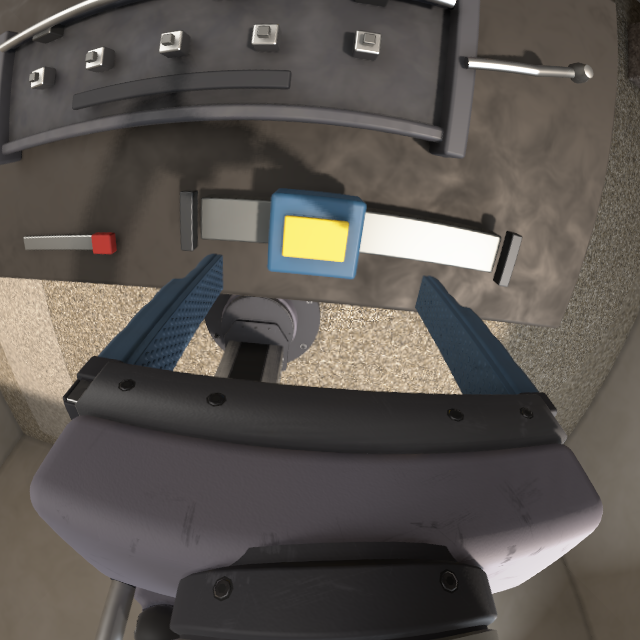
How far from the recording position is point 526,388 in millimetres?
104

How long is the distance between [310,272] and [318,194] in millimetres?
78

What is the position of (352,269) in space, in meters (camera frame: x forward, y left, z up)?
(0.319, -0.032, 0.050)

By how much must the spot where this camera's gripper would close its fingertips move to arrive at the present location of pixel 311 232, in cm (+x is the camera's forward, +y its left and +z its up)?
(8.8, 0.9, 5.6)

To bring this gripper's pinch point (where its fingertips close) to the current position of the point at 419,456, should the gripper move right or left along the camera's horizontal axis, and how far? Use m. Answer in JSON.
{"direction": "right", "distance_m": 0.019}

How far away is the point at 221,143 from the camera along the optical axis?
1.074 ft

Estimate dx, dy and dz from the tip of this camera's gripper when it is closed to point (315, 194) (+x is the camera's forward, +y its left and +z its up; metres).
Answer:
(0.090, 0.006, 0.095)

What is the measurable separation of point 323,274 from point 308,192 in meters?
0.084

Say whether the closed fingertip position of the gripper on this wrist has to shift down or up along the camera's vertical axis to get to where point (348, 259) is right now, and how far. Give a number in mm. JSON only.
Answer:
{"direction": "up", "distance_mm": 34}

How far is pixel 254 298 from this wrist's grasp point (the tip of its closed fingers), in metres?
0.972

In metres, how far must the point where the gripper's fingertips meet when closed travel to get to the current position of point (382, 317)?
1.168

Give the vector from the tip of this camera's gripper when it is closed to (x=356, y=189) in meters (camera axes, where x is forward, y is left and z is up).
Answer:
(0.150, -0.041, 0.127)

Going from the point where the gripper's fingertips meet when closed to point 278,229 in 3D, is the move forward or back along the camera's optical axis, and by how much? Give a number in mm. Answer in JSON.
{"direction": "forward", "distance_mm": 92}

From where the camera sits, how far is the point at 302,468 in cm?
5.7

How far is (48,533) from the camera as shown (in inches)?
50.40

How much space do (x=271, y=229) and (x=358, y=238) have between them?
83 mm

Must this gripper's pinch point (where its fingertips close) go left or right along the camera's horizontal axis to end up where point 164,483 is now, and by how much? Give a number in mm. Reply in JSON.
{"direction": "left", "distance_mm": 29}

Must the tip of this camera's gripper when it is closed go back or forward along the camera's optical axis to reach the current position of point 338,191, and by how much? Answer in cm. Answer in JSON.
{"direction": "forward", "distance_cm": 15.1}

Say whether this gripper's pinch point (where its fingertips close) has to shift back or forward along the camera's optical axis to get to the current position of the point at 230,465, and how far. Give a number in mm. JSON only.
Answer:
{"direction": "back", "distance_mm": 151}

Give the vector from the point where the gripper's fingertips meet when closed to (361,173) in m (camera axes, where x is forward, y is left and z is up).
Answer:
(0.141, -0.046, 0.144)
